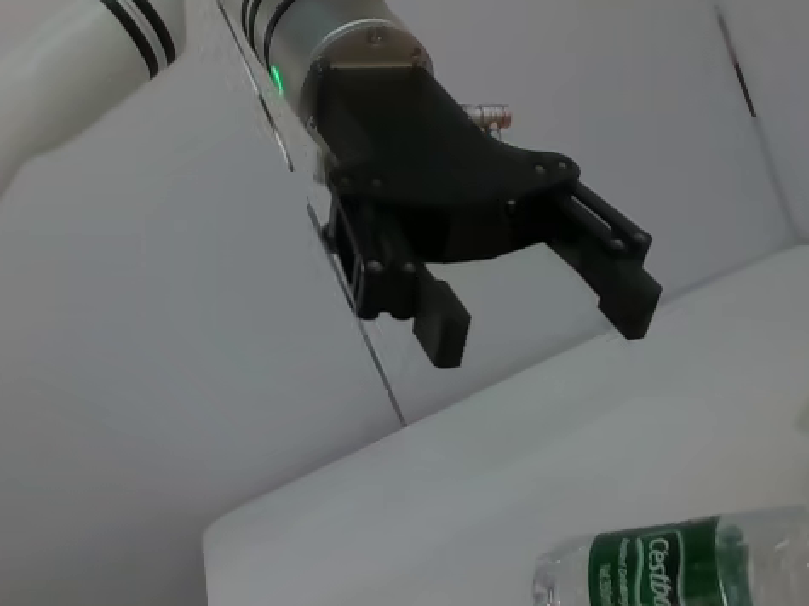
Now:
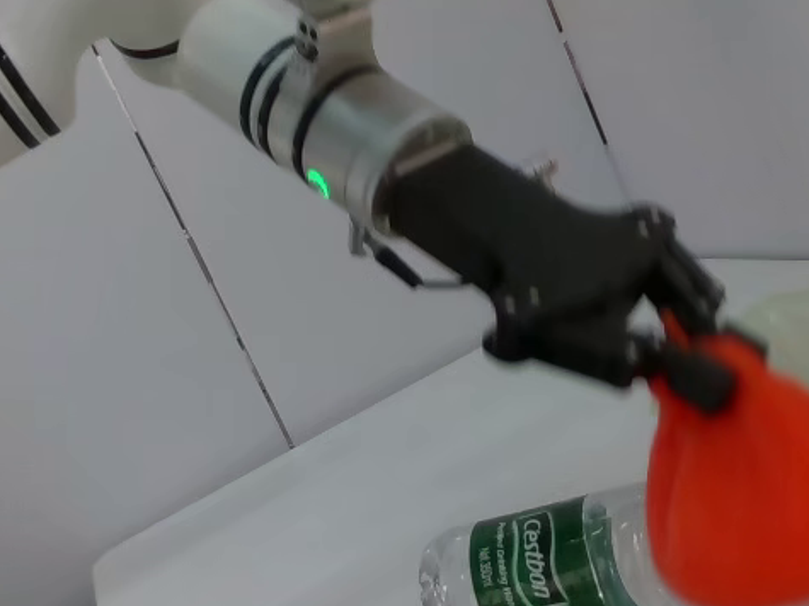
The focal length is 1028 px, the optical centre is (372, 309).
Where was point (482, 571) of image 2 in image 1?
[601, 589]
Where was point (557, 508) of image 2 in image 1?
[687, 528]
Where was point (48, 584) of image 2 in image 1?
[159, 546]
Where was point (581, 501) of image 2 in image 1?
[714, 522]
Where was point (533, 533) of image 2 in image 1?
[660, 553]
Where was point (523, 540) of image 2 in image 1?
[648, 560]
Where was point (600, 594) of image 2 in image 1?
out of view
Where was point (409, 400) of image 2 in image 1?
[525, 385]
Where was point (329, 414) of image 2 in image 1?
[441, 393]
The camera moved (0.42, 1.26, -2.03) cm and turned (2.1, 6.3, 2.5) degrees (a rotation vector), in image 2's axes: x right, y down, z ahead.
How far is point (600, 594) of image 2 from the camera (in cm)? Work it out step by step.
Match in image 1: out of view, so can't triangulate
Depth ≈ 42.0 cm
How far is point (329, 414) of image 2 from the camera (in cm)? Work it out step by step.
Match in image 1: (441, 393)
Lens distortion: small
Corrected for the turn = (441, 393) rotated by (-2.1, -6.3, -2.5) degrees = (332, 430)
Parallax in y = 430 − 414 = 16 px
Pixels from centre = 430 − 309 = 121 px
Depth = (focal length × move down − pixels from centre × move ahead) ÷ parallax = (1028 × 1.26 − 121 × (-2.03)) ÷ 16 = (1295.28 − (-245.63)) ÷ 16 = 1540.91 ÷ 16 = 96.3 cm
